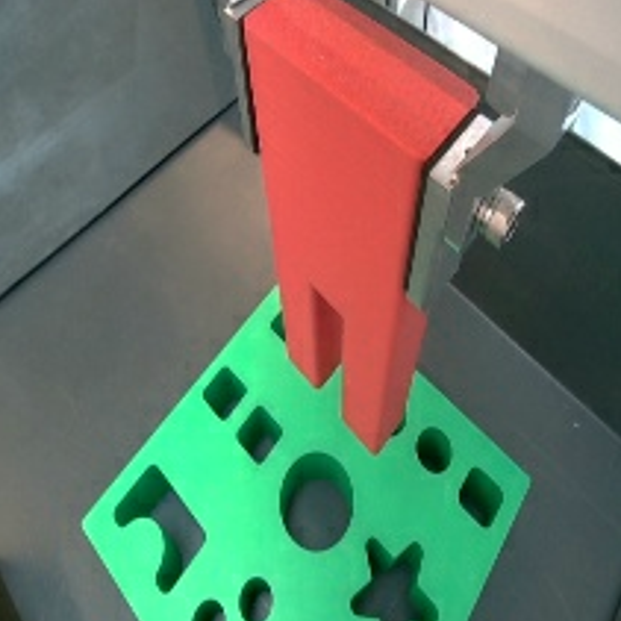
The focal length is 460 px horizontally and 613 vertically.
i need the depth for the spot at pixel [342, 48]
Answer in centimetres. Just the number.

11.8

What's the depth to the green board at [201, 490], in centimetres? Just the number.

33.6

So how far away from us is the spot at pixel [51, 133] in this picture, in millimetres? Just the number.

481

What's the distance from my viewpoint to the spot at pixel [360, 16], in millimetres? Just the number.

123

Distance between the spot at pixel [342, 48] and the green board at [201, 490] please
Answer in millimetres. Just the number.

278

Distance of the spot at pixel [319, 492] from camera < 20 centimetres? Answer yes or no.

no

